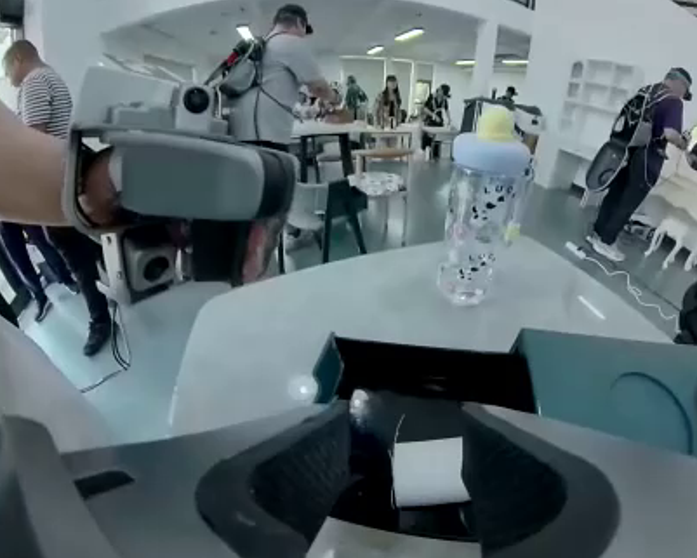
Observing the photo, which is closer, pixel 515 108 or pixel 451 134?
pixel 515 108

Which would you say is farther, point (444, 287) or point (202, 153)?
point (444, 287)

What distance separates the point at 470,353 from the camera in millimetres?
187

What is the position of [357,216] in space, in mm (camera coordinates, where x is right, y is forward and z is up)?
(40, 1313, 317)

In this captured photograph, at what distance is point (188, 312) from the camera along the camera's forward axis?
1.610 metres

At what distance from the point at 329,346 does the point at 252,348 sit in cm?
14.2

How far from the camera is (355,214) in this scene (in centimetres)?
130.3

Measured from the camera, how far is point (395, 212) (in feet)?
7.807

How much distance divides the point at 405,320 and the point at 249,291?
0.789 feet

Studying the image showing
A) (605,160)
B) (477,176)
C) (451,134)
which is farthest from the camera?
(451,134)

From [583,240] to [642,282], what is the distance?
2.329 ft

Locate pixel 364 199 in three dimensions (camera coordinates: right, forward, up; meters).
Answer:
(0.072, 1.284, 0.401)

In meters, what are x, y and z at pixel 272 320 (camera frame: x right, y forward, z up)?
(-0.103, 0.350, -0.055)

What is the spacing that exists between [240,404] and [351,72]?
6.106 meters

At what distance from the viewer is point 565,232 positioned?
6.637ft

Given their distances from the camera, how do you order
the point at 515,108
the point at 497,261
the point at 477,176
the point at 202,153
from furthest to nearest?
the point at 515,108
the point at 497,261
the point at 477,176
the point at 202,153

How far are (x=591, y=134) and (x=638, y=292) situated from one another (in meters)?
2.691

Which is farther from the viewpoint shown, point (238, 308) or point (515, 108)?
point (515, 108)

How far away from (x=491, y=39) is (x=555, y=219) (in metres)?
3.248

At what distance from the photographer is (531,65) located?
279.0cm

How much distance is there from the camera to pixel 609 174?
132.5 cm

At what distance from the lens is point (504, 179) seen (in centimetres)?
21.9

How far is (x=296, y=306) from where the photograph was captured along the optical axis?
368 mm
